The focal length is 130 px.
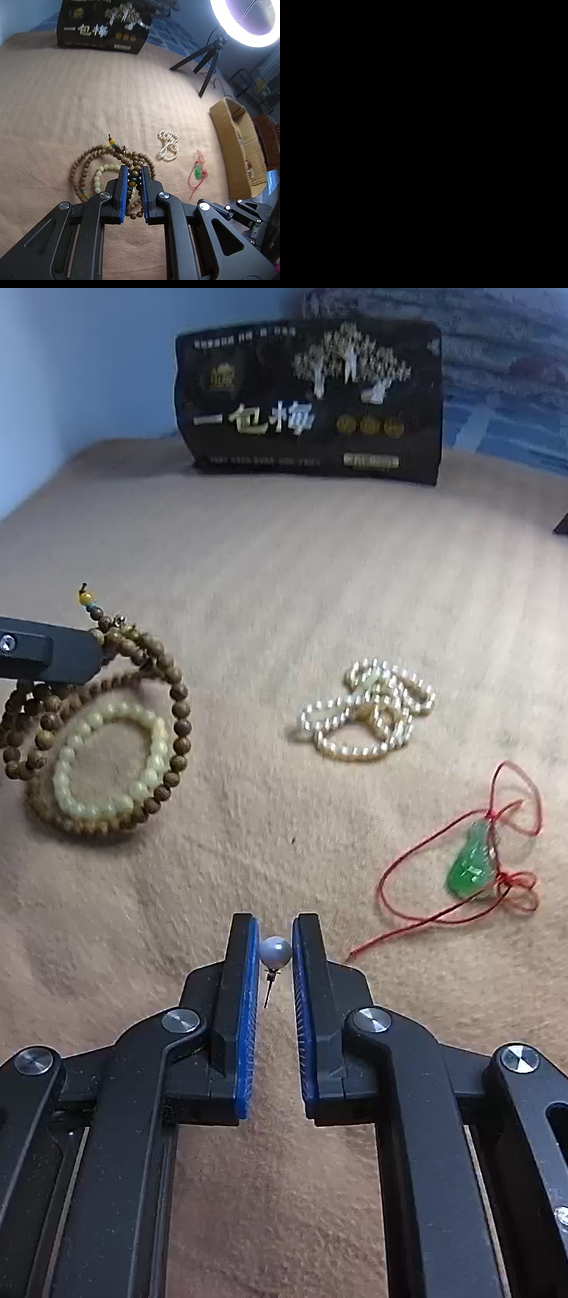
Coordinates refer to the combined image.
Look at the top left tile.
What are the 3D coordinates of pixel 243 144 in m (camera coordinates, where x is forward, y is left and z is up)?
(0.345, -0.349, -0.018)

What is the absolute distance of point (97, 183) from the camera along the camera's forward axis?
16.3 cm

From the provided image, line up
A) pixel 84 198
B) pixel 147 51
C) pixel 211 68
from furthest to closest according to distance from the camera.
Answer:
pixel 147 51
pixel 211 68
pixel 84 198

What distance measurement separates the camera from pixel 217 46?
249 mm

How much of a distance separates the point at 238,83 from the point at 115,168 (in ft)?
8.244

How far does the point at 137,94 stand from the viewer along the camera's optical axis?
0.255 meters

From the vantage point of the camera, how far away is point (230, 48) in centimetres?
120.2

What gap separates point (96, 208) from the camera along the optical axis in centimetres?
6.6

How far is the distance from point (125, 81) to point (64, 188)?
22.6cm

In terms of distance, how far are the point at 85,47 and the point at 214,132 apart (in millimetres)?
399

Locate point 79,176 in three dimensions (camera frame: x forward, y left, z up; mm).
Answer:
(158, 80, -49)

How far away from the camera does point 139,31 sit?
26.0 centimetres

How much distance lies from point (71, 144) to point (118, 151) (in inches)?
3.30

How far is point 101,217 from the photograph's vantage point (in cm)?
6.1

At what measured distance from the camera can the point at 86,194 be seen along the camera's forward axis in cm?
15.1

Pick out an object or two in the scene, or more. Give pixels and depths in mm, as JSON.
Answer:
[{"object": "ribbed tan blanket", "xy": [47, 107], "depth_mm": 173}]

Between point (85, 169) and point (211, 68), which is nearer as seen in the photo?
point (85, 169)

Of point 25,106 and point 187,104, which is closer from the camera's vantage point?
point 25,106
